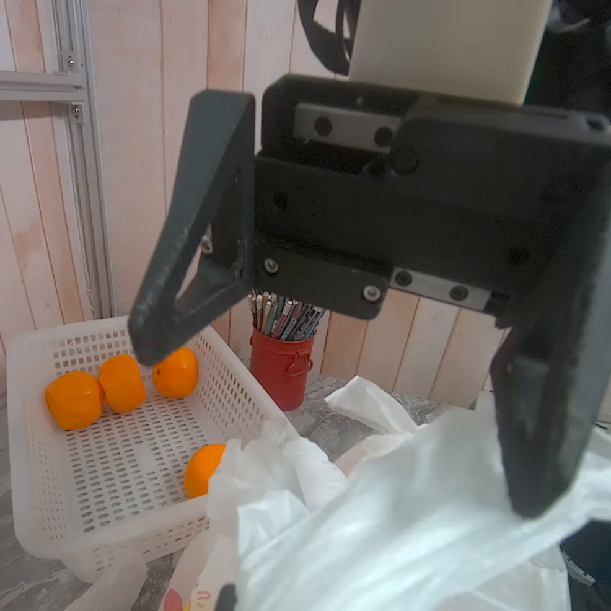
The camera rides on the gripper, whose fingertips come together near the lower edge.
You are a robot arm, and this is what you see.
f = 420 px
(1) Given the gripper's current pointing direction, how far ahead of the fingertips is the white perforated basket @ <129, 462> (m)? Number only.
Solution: 0.342
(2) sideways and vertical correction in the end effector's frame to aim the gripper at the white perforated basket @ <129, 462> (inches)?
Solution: left: 5.8 / down: 9.5
